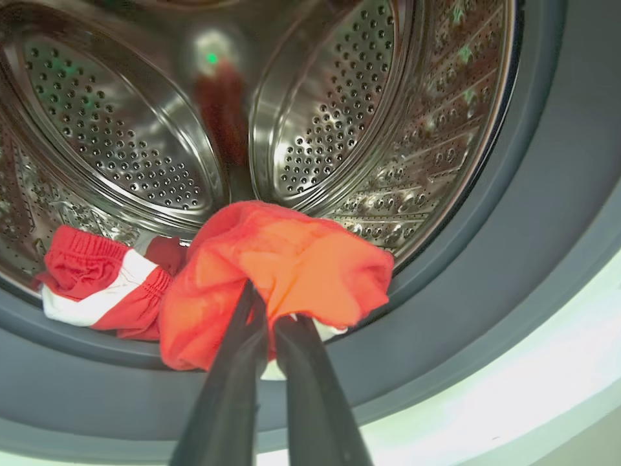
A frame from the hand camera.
**Question:** Find the distance between pixel (x=308, y=69) and the camera. In millimetres, please.
**Answer:** 372 millimetres.

**Question:** How far does the camera sit from pixel (x=188, y=76)? In millimetres, please.
**Answer:** 349 millimetres.

**Question:** I need to know: is pixel (x=391, y=160) nearer the camera than pixel (x=373, y=430) is?
**Answer:** No.

**Question:** In this picture, how far from the camera is pixel (x=381, y=200)? In millimetres, please.
**Answer:** 415 millimetres.

